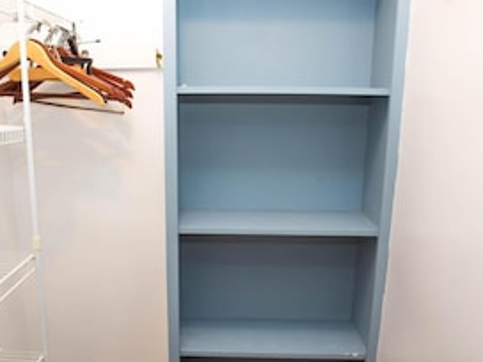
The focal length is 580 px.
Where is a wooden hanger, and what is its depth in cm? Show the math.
Position in the image: (61, 71)
Edges: (27, 52), (107, 100)
Apparent size = sqrt((107 - 27)**2 + (100 - 52)**2) = 93 px
True size ~ 23.9 cm
Depth = focal length * true size / apparent size = 580 * 23.9 / 93 = 149.1 cm
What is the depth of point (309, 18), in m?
1.808
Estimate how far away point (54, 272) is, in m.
2.085
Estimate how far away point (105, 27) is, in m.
1.839
